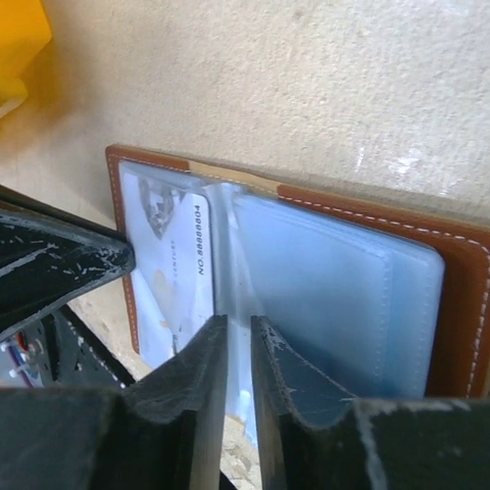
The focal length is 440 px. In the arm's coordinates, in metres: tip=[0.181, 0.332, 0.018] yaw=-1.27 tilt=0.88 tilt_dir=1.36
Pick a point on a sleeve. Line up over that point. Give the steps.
Sleeve: pixel (231, 255)
Going straight down, the gripper lands at: (242, 327)
Error right in the image ≈ -0.005 m
Error up in the image ≈ 0.024 m
Image right, in the arm's axes = (cos(yaw), sin(yaw)) = (cos(-1.27), sin(-1.27)) = (0.296, -0.955)
Image up, in the arm's axes = (-sin(yaw), cos(yaw)) = (0.955, 0.296)
Move = error right * image right + error up * image up = -0.005 * (0.296, -0.955) + 0.024 * (0.955, 0.296) = (0.021, 0.012) m
Goal = tip + move = (0.181, 0.332) + (0.021, 0.012) = (0.202, 0.344) m
Length of the move = sqrt(0.021^2 + 0.012^2) = 0.024 m
Lined up to begin with (within 0.02 m)? 0.024 >= 0.02, so no
